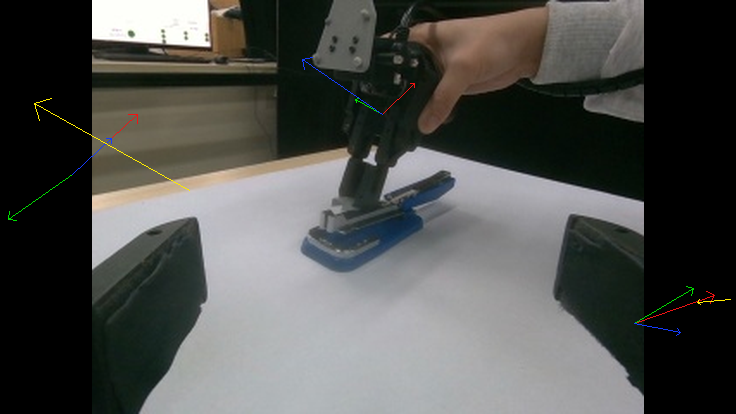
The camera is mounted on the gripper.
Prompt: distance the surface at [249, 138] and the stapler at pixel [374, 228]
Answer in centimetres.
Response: 158.3 cm

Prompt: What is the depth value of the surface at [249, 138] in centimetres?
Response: 177.6 cm

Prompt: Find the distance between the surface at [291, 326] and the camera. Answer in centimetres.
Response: 24.1 cm

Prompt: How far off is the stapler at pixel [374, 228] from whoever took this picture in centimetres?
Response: 34.5 cm

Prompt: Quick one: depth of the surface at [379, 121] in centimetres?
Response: 32.8 cm

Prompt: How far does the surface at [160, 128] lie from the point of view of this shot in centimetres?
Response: 144.6 cm

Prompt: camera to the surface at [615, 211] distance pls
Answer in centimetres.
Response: 52.2 cm

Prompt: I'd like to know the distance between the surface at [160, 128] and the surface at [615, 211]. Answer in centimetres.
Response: 152.3 cm

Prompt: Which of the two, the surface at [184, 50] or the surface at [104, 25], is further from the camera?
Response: the surface at [184, 50]

